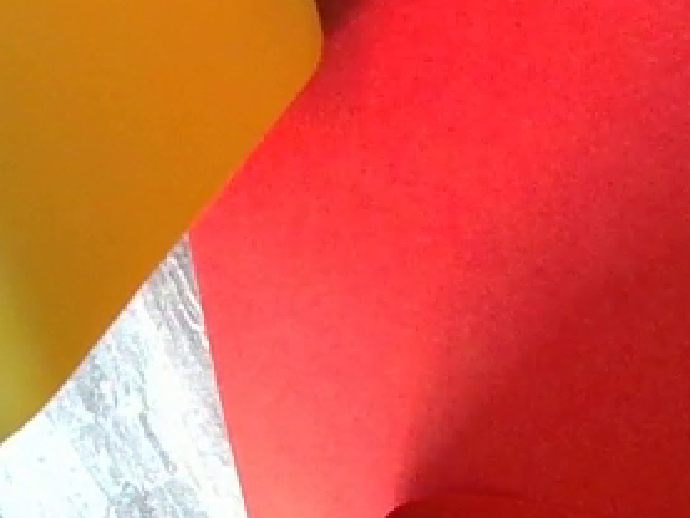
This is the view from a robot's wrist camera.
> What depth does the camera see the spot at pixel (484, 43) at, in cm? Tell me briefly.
About 7.1 cm from the camera.
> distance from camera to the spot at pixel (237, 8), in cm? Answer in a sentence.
The spot at pixel (237, 8) sits about 6.9 cm away.
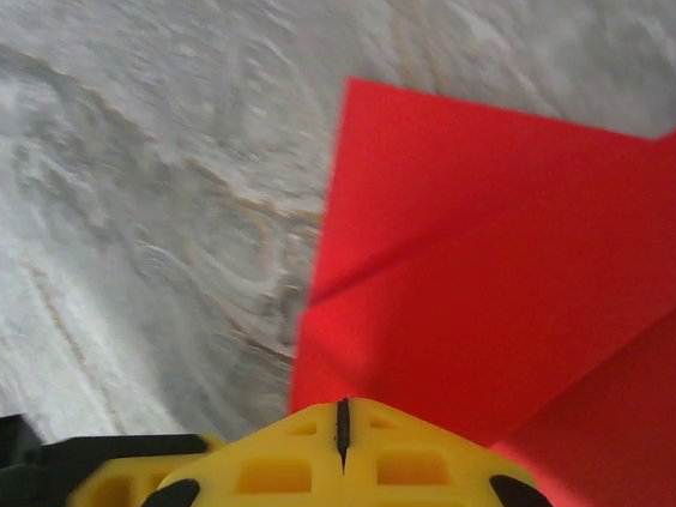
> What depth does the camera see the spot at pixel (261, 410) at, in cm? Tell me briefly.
About 14.6 cm from the camera.
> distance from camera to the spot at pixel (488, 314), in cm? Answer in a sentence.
The spot at pixel (488, 314) sits about 7.3 cm away.
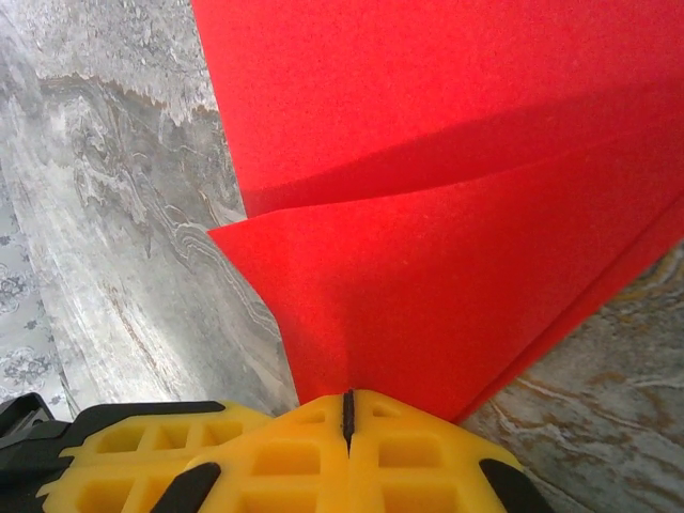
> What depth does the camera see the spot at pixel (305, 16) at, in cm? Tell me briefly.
About 7.6 cm from the camera.
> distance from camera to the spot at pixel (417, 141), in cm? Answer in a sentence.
The spot at pixel (417, 141) sits about 6.6 cm away.
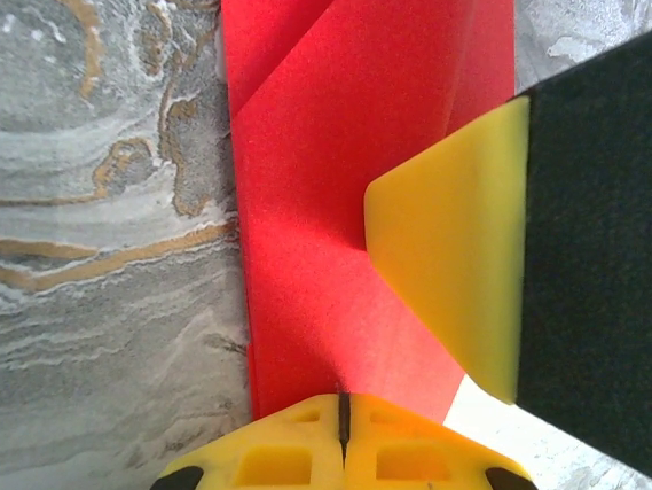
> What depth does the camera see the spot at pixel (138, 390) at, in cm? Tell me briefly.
About 7.3 cm from the camera.
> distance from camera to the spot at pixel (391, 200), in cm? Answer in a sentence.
The spot at pixel (391, 200) sits about 7.6 cm away.
